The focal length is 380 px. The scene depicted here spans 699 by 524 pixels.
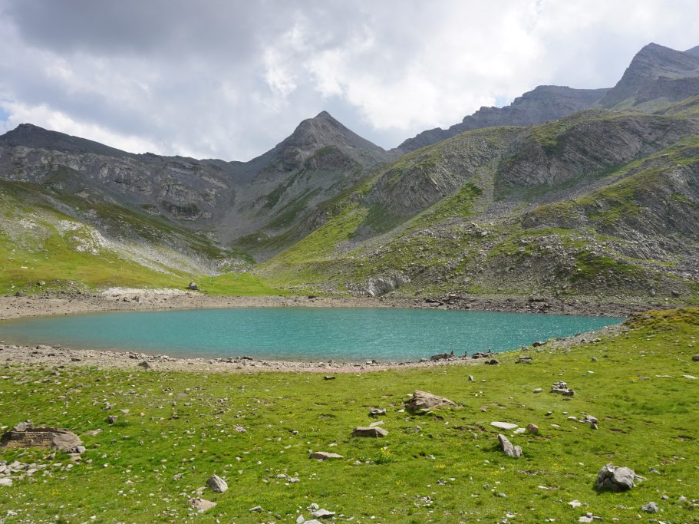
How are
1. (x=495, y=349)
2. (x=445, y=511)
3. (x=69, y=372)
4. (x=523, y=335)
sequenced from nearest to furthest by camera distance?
1. (x=445, y=511)
2. (x=69, y=372)
3. (x=495, y=349)
4. (x=523, y=335)

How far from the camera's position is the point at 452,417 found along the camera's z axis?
21.2 m

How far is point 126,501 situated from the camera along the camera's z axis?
13929 millimetres

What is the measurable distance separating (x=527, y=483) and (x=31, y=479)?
20.2 meters

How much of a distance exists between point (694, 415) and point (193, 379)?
33.1 m

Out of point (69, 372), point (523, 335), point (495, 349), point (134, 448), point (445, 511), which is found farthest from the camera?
point (523, 335)

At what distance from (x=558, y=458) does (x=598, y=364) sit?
774 inches

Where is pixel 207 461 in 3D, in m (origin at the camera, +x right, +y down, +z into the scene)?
(-6.62, 9.30, 17.21)

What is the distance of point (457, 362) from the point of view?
40410 millimetres

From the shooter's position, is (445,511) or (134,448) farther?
(134,448)

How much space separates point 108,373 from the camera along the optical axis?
32111mm

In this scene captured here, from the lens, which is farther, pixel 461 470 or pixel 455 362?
pixel 455 362

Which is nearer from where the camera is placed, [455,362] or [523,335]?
[455,362]

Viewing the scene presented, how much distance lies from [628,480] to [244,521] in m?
13.4

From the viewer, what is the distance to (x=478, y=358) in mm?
41748

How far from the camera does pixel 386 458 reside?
55.1ft

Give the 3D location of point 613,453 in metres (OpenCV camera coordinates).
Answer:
(11.35, 8.32, 16.80)

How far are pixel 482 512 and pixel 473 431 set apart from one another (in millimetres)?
6978

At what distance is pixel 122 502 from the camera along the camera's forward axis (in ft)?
45.3

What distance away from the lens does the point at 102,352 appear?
45.8 m

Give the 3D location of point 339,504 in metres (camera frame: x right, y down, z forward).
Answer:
(-0.38, 8.61, 13.32)

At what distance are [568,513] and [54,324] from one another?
8300cm

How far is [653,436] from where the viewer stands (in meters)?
18.2
